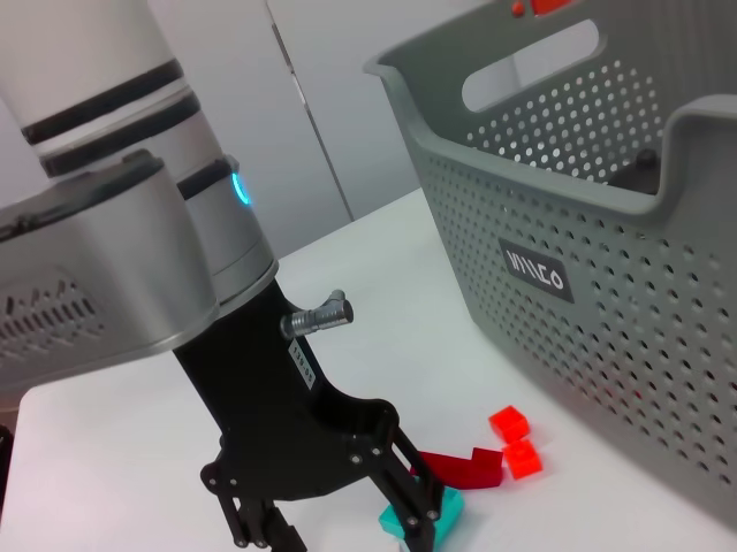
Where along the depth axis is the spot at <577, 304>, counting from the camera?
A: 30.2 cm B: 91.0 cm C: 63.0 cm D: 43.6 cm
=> A
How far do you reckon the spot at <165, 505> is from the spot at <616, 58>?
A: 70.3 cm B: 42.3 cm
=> B
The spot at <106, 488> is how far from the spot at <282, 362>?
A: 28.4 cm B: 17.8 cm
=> A
